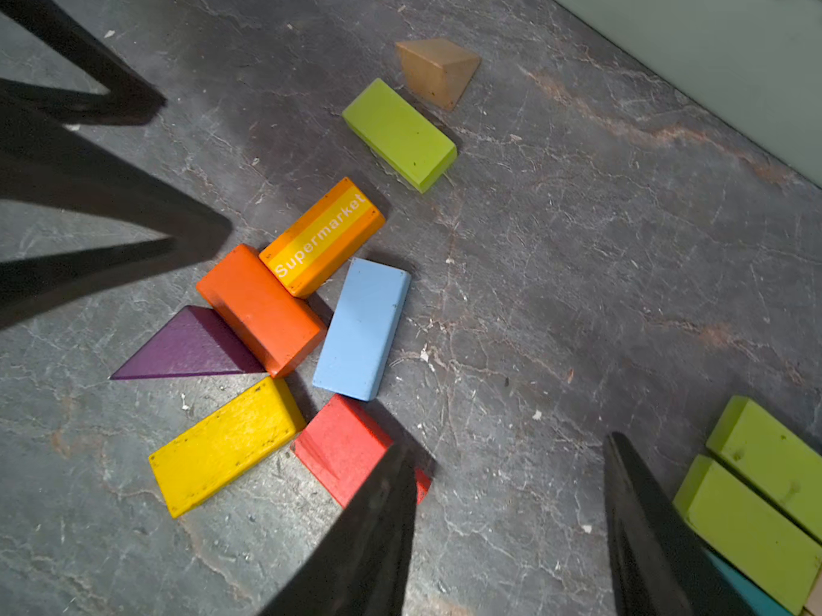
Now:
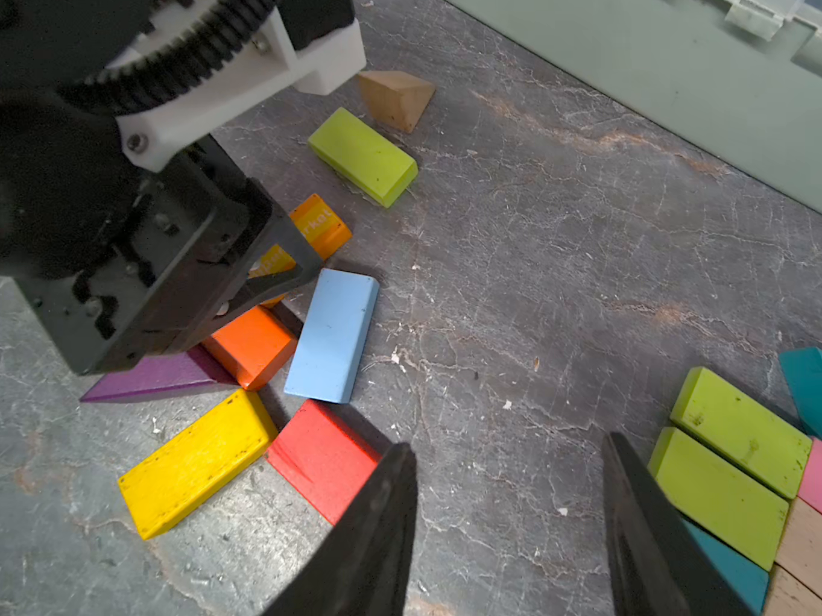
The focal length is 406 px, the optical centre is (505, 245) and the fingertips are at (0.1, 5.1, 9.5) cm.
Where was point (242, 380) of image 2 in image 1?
[270, 368]
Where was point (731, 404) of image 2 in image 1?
[776, 441]
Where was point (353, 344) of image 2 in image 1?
[382, 340]
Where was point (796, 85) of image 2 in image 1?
out of view
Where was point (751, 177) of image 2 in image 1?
[821, 190]
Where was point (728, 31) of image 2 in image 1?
out of view
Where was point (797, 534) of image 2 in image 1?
out of view
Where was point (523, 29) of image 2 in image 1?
[585, 1]
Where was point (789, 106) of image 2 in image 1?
out of view
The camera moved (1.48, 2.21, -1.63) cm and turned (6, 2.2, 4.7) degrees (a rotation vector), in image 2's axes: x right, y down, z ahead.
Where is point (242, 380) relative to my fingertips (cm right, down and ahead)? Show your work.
Same point in image 1: (270, 368)
Lens distortion: small
With the camera's turn undone = (270, 368) rotated by (-6, -2.2, -4.7) degrees = (252, 441)
Shift in y = 441 - 380 = 61 px
Pixels from centre = 441 - 245 = 196 px
Depth = (focal length · move down - pixels from centre · move ahead) / shift = (406 · 2.21 - 196 · (-1.63)) / 61 = (897.26 - (-319.48)) / 61 = 1216.74 / 61 = 19.9 cm
Right of the camera ≈ -12.9 cm
Down from the camera ≈ 6.2 cm
From the fingertips = (right, down, depth) - fingertips = (-12.9, 6.2, 19.9) - (0.1, 5.1, 9.5) = (-13.0, 1.1, 10.4) cm
Would closing now pinch that exact spot? no
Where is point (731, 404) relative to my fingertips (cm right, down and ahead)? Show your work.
Same point in image 1: (776, 441)
Lens distortion: small
With the camera's turn undone = (776, 441) rotated by (-6, -2.2, -4.7) degrees = (785, 467)
Shift in y = 467 - 404 = 63 px
Pixels from centre = 467 - 245 = 222 px
Depth = (focal length · move down - pixels from centre · move ahead) / shift = (406 · 2.21 - 222 · (-1.63)) / 63 = (897.26 - (-361.86)) / 63 = 1259.12 / 63 = 20.0 cm
Right of the camera ≈ 11.2 cm
Down from the camera ≈ 7.3 cm
From the fingertips = (right, down, depth) - fingertips = (11.2, 7.3, 20.0) - (0.1, 5.1, 9.5) = (11.1, 2.2, 10.5) cm
Would closing now pinch that exact spot? no
